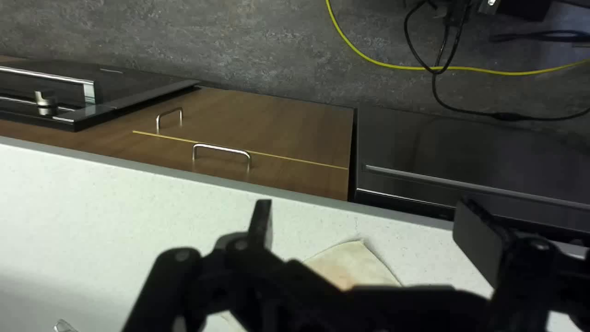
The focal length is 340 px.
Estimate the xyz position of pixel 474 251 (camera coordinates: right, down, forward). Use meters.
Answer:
(0.074, 0.035, 0.141)

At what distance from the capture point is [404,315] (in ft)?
0.282

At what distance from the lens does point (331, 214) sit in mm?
466

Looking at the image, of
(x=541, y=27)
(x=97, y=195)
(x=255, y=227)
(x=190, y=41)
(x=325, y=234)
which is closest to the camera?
(x=255, y=227)

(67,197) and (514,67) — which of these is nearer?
(67,197)

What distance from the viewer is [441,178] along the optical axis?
0.603 m

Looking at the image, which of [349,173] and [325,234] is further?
[349,173]

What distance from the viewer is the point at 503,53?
1.138 meters

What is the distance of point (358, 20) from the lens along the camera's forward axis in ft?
3.866

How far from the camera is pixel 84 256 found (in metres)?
0.583

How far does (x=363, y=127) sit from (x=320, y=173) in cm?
32.0

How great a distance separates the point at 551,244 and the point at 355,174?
48.0 cm

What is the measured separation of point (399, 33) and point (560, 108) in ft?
1.998

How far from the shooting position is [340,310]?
7.9 centimetres

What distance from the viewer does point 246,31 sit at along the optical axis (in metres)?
1.257

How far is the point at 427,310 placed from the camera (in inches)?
3.45

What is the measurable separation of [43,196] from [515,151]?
1.008m

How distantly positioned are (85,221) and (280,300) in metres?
0.578

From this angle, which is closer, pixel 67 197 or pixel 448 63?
pixel 67 197

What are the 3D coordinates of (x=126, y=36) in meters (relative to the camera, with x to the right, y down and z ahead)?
(-0.670, -0.515, 1.337)

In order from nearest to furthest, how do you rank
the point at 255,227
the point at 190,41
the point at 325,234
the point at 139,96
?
the point at 255,227, the point at 325,234, the point at 139,96, the point at 190,41

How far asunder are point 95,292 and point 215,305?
0.625 metres

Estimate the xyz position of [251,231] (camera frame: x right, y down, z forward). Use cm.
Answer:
(-1.7, 2.4, 12.7)
